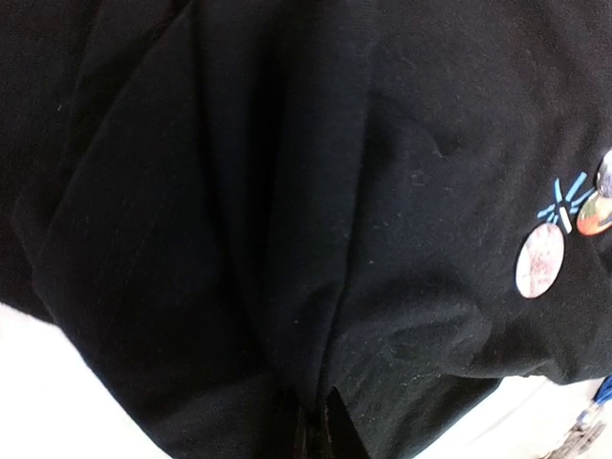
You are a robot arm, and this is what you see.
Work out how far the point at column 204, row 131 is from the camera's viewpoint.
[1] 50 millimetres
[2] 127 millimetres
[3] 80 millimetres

[3] 80 millimetres

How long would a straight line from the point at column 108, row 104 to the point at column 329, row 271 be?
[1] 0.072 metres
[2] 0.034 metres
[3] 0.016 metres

[1] 0.072 metres

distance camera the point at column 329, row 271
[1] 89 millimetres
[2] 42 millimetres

[1] 89 millimetres

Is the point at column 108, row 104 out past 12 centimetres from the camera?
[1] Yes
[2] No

[2] No

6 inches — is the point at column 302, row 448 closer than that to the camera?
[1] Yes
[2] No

[1] Yes

